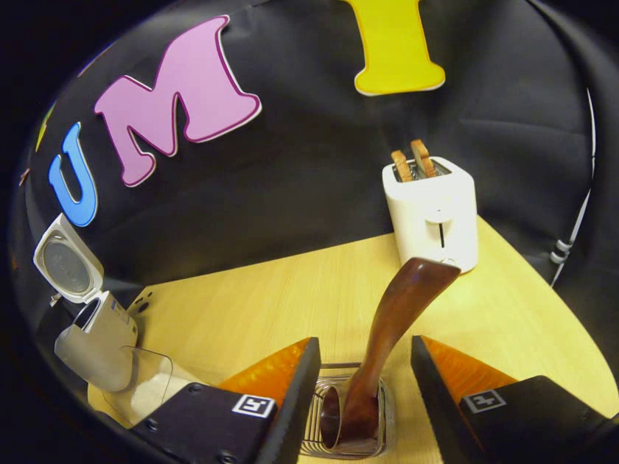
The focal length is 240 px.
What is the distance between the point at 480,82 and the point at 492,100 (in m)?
0.04

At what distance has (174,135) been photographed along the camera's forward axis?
1.198ft

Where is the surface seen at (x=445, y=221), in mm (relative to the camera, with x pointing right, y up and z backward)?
(171, 17, -263)

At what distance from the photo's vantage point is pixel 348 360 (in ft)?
0.87

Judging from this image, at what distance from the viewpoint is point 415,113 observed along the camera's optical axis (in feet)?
1.14

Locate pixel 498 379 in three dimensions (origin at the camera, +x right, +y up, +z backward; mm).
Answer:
(81, -77, -60)

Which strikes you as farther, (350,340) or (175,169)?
(175,169)

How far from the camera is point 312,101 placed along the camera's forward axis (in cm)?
34.7

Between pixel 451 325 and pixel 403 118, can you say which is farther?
pixel 403 118

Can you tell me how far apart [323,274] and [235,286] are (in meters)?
0.22

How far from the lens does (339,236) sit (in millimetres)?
527

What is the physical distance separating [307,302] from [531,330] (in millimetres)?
361

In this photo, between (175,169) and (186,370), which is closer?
(186,370)

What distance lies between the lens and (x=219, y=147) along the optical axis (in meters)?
0.40

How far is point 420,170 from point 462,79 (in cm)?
22.6

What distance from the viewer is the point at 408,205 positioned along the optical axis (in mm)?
285

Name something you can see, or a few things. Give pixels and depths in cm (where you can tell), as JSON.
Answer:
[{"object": "cooker", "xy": [97, 340]}, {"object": "wire chopstick holder", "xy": [318, 449]}, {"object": "white toaster", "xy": [435, 211], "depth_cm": 26.6}, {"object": "dark wooden spoon", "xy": [390, 322]}, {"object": "wooden table", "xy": [251, 308], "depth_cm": 43.4}, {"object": "cable", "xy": [583, 211]}]

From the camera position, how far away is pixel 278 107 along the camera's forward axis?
355mm
